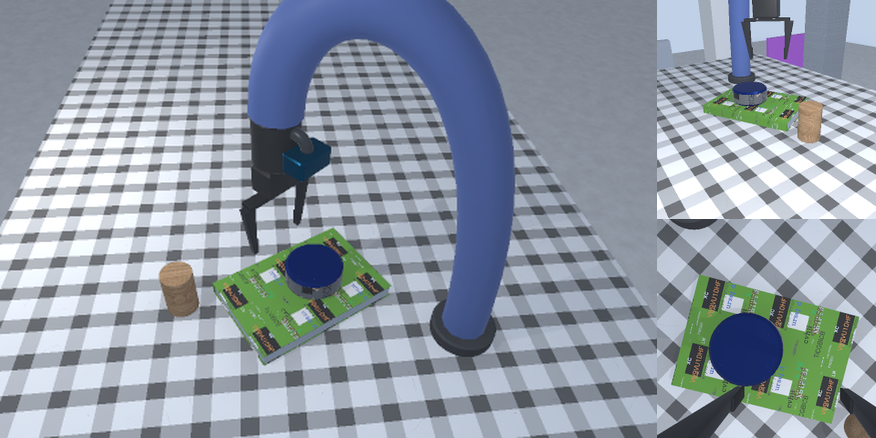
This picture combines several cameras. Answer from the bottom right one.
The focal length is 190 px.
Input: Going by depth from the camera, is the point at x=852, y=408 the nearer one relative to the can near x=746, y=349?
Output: yep
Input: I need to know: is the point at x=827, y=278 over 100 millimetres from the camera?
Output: yep
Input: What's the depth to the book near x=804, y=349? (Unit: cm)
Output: 24 centimetres
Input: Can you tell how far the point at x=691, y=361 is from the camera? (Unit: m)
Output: 0.26 metres
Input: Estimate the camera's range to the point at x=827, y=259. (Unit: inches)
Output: 10 inches
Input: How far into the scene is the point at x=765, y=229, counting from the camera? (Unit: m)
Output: 0.27 metres
